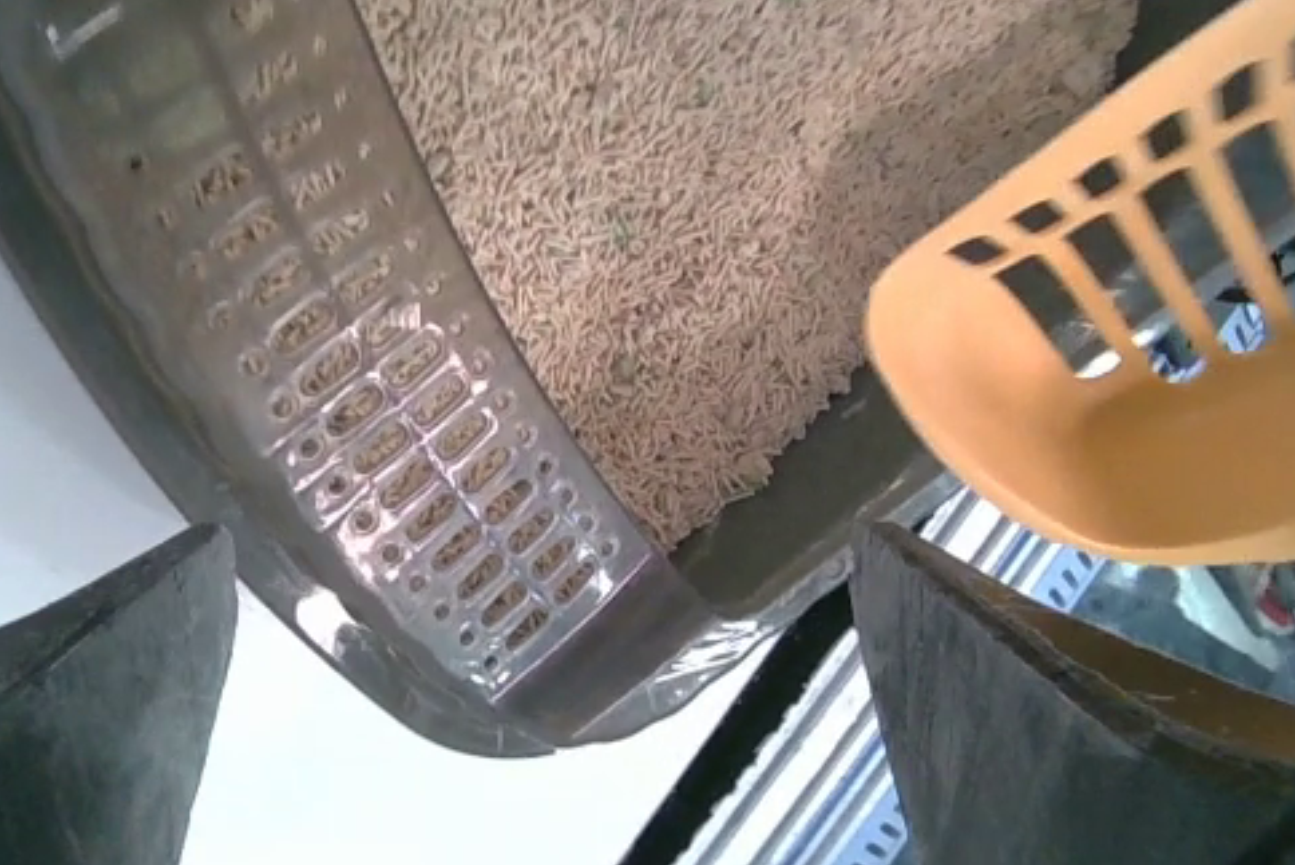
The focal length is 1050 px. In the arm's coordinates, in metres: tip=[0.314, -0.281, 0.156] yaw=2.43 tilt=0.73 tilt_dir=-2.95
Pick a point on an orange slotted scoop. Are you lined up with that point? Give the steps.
Orange slotted scoop: at (1264, 456)
Spot straight below the gripper: (381, 420)
Gap right in the picture ~ 0.119 m
Gap up in the picture ~ 0.003 m
Picture right, in the arm's axes = (cos(yaw), sin(yaw)) = (cos(2.43), sin(2.43)) = (-0.757, 0.653)
Picture up, in the arm's axes = (-sin(yaw), cos(yaw)) = (-0.653, -0.757)
Move = gap right * picture right + gap up * picture up = 0.119 * (-0.757, 0.653) + 0.003 * (-0.653, -0.757) = (-0.092, 0.075) m
Target = tip + move = (0.314, -0.281) + (-0.092, 0.075) = (0.222, -0.206) m
Distance to move = sqrt((-0.092)**2 + 0.075**2) = 0.119 m
Lined up (within 0.02 m)? 0.119 >= 0.02, so no
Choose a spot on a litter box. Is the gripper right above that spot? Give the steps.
Litter box: at (416, 510)
Spot straight below the gripper: (381, 420)
Gap right in the picture ~ 0.008 m
Gap up in the picture ~ -0.021 m
Picture right, in the arm's axes = (cos(yaw), sin(yaw)) = (cos(2.43), sin(2.43)) = (-0.757, 0.653)
Picture up, in the arm's axes = (-sin(yaw), cos(yaw)) = (-0.653, -0.757)
Move = gap right * picture right + gap up * picture up = 0.008 * (-0.757, 0.653) + (-0.021) * (-0.653, -0.757) = (0.008, 0.021) m
Target = tip + move = (0.314, -0.281) + (0.008, 0.021) = (0.322, -0.260) m
Distance to move = sqrt(0.008**2 + 0.021**2) = 0.022 m
Lined up (within 0.02 m)? 0.022 >= 0.02, so no
